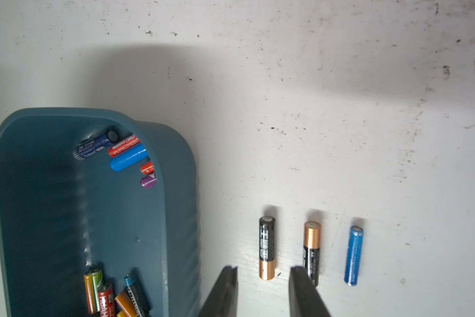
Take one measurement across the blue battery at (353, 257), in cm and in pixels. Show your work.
True span ≈ 4.5 cm
Edge pixels: (350, 285), (357, 226)
Span in the image = sqrt((357 - 350)^2 + (285 - 226)^2) = 59 px
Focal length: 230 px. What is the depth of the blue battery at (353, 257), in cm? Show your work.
Distance from the camera = focal length * true span / span in the image = 230 * 4.5 / 59 = 17.5 cm
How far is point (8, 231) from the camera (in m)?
0.200
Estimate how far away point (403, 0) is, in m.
0.164
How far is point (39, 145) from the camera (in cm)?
21.0
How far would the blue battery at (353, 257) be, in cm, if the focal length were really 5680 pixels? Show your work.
Distance from the camera = focal length * true span / span in the image = 5680 * 4.5 / 59 = 433.2 cm
